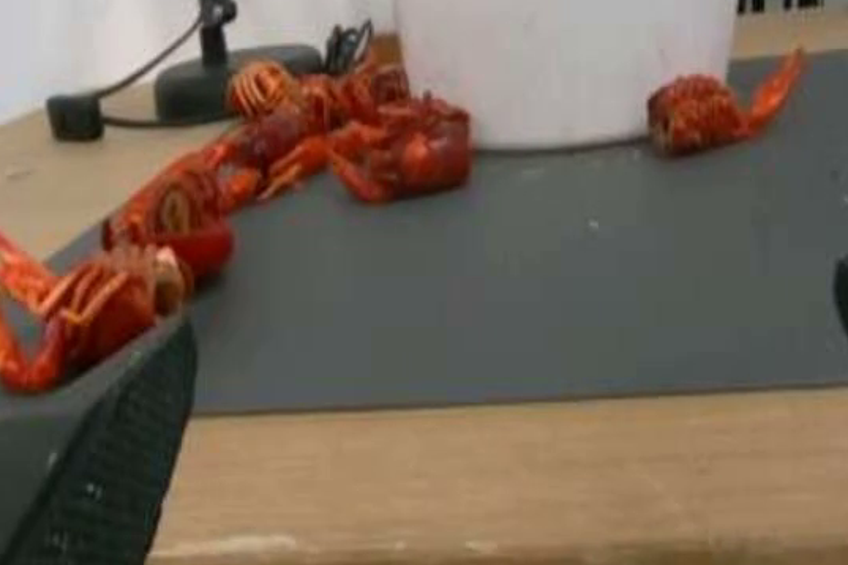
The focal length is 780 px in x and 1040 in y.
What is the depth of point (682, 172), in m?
0.354
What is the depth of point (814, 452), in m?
0.178
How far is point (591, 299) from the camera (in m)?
0.257
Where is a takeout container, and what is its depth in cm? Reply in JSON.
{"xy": [544, 19], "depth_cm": 37.6}
